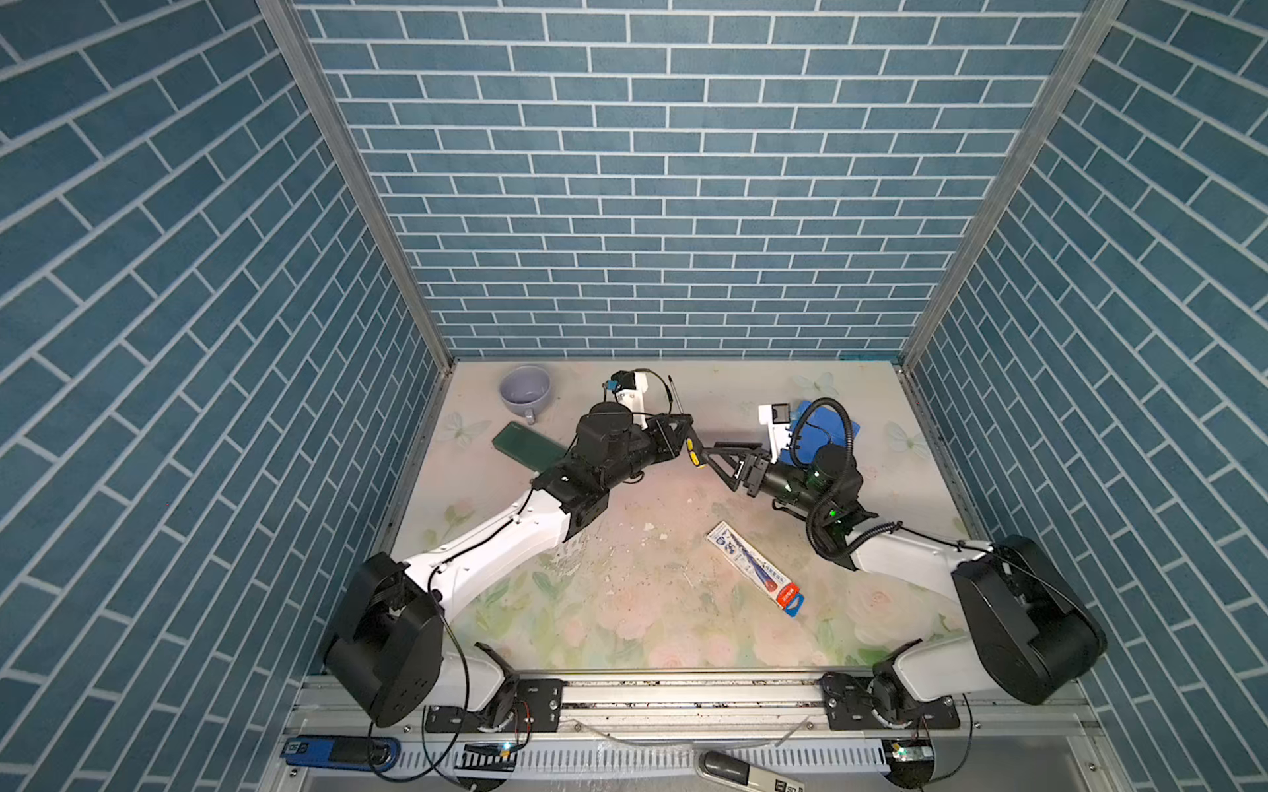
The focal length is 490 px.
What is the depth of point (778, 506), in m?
0.750
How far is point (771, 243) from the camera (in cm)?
101.5
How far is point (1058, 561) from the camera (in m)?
0.813
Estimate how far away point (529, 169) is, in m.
0.899
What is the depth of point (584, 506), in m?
0.599
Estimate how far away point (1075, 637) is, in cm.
45.1
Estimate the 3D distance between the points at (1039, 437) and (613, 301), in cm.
87.3
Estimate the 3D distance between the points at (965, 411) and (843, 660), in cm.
59.6
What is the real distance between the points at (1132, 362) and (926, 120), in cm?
49.9
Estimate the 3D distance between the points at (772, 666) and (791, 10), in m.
1.015
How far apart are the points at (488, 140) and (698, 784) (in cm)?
108.3
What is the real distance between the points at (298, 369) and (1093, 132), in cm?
128.3
